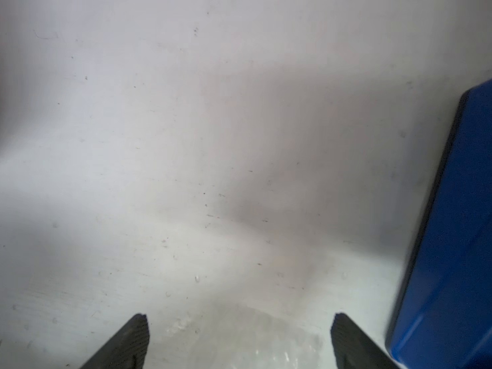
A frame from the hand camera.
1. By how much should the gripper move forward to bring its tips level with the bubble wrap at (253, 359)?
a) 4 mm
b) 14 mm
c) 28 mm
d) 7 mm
c) 28 mm
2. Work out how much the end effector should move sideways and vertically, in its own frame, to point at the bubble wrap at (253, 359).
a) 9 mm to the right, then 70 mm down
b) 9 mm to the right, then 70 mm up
a) 9 mm to the right, then 70 mm down
